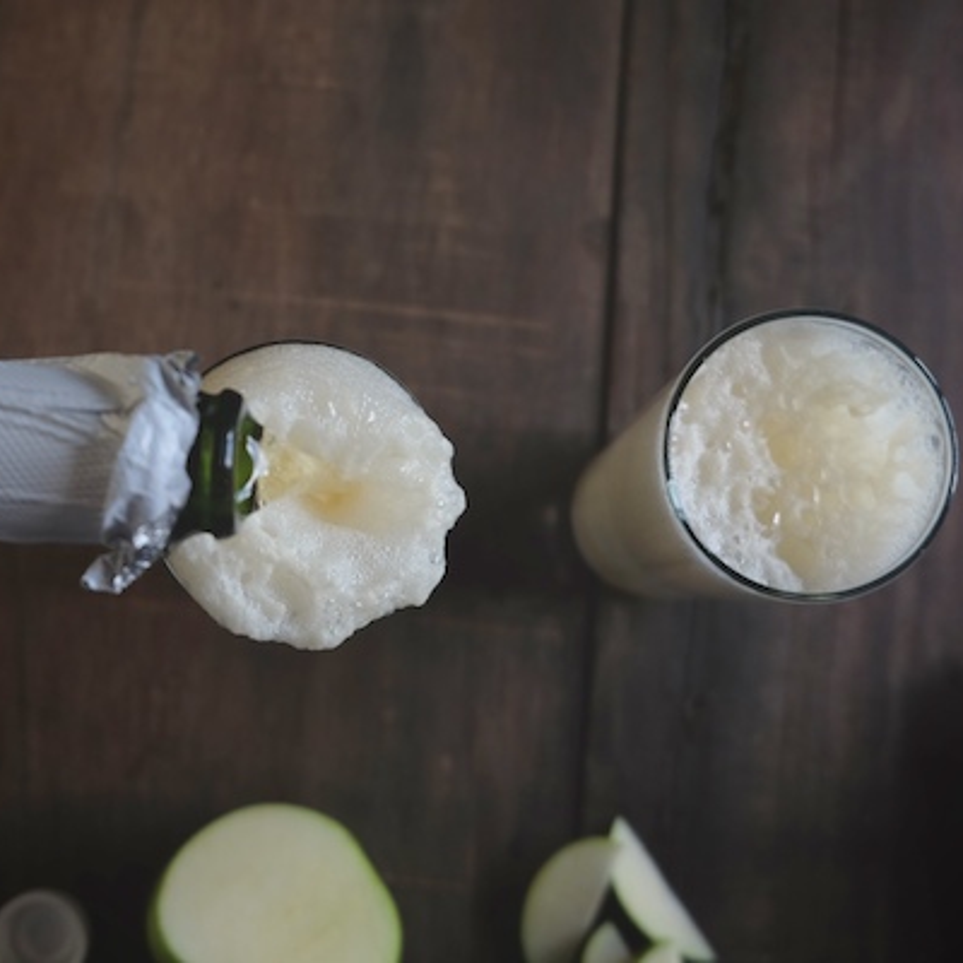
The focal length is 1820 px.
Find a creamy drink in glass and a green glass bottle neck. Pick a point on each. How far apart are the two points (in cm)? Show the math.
Creamy drink in glass: at (776, 465), depth ≈ 42.2 cm
Green glass bottle neck: at (222, 468), depth ≈ 34.5 cm
Offset across the image ≈ 11.8 cm
Depth offset = 42.2 − 34.5 = 7.7 cm
Straight-line distance = √(offset across the image² + depth offset²) = √(11.8² + 7.7²) = 14.1 cm
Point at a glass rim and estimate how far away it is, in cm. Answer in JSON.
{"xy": [901, 355], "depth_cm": 42.1}
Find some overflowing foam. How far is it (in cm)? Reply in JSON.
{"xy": [328, 501], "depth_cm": 40.6}
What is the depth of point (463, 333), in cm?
48.9
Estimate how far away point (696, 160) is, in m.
0.497
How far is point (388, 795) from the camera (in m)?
0.487
